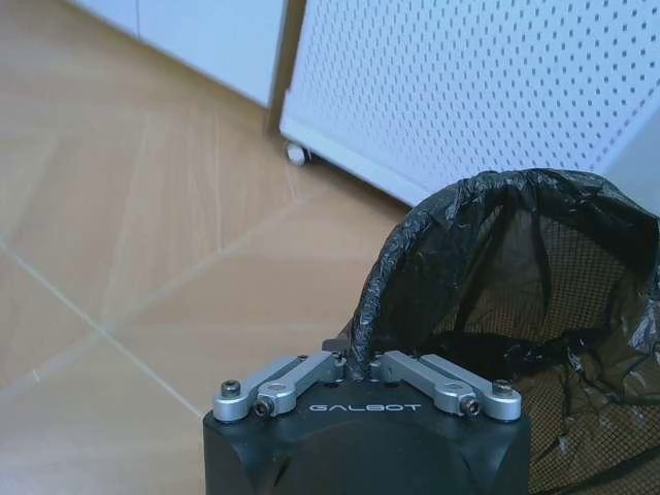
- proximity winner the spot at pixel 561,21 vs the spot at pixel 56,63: the spot at pixel 561,21
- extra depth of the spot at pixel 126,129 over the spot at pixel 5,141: 4.7 inches
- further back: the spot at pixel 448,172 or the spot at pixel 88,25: the spot at pixel 88,25
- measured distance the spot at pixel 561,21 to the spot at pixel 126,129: 30.5 inches
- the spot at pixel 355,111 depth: 28.8 inches
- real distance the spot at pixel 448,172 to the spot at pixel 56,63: 36.1 inches
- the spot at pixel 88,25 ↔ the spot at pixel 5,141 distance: 23.5 inches
